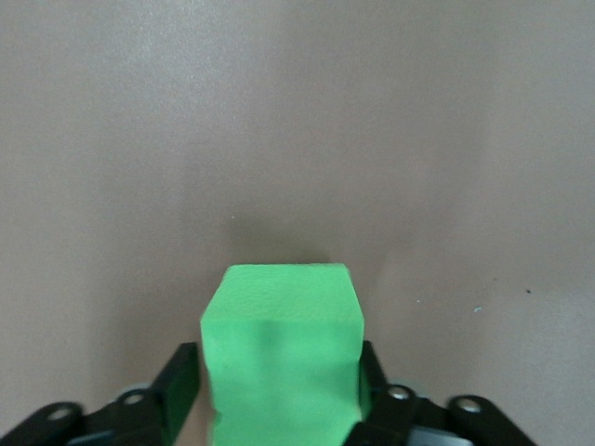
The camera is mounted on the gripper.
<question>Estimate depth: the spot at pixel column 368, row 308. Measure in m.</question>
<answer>Around 0.197 m.</answer>
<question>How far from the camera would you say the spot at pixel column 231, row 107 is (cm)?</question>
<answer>Around 17.2 cm.</answer>
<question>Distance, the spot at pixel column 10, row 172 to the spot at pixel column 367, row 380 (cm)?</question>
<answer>Around 18.6 cm.</answer>
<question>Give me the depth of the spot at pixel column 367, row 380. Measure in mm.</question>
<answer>Around 122 mm.</answer>
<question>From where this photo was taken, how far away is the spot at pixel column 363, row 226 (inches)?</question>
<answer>Around 7.4 in.</answer>
